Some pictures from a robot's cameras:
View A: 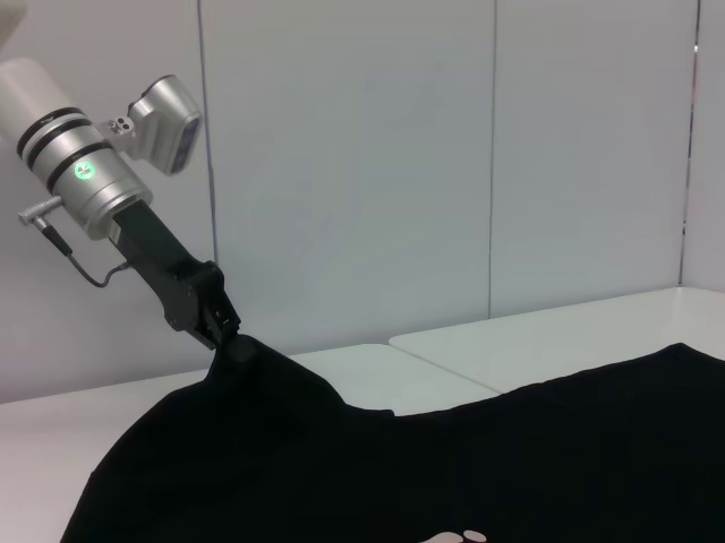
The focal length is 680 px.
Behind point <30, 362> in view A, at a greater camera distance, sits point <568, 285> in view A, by 34.4 centimeters.
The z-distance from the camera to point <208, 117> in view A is 76.4 centimeters.
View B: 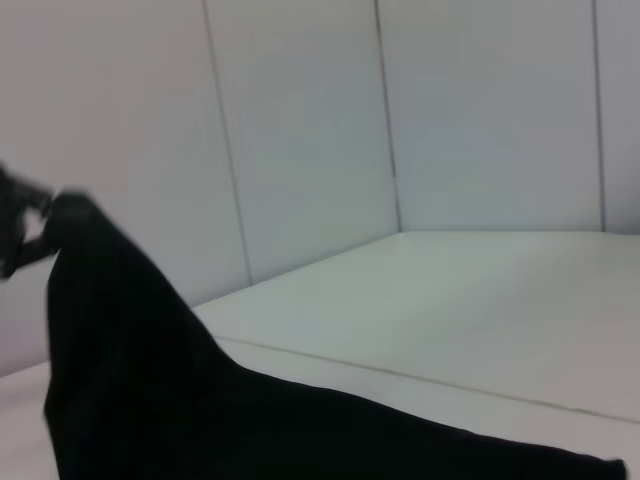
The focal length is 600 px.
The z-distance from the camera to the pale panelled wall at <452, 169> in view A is 92.5 centimeters.
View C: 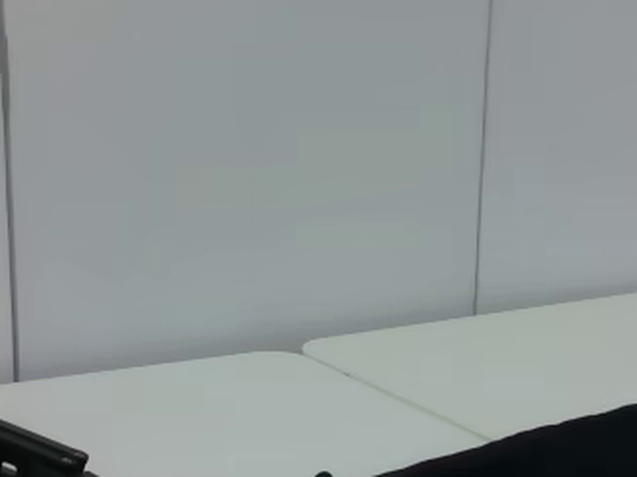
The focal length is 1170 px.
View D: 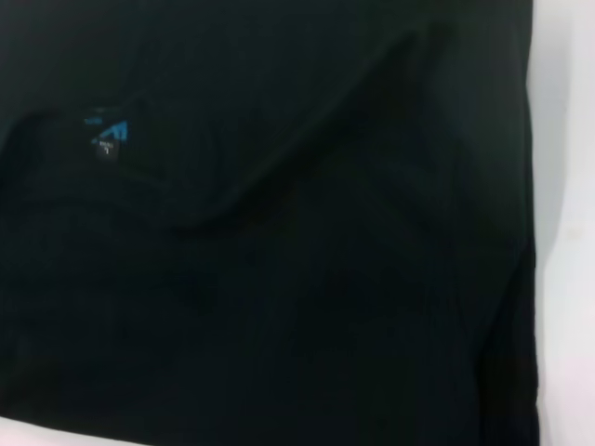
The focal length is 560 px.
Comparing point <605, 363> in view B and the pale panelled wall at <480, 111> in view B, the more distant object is the pale panelled wall at <480, 111> in view B.
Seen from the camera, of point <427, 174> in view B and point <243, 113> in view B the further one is point <427, 174> in view B.
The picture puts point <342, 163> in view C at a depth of 91.0 centimeters.
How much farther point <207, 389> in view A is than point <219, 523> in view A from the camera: 11.8 centimeters.
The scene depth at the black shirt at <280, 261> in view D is 28.8 centimeters.
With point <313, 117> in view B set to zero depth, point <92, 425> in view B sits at -61.7 centimeters.
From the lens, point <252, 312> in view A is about 82.3 centimeters away.
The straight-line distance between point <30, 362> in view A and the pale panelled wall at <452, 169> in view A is 55.9 centimeters.
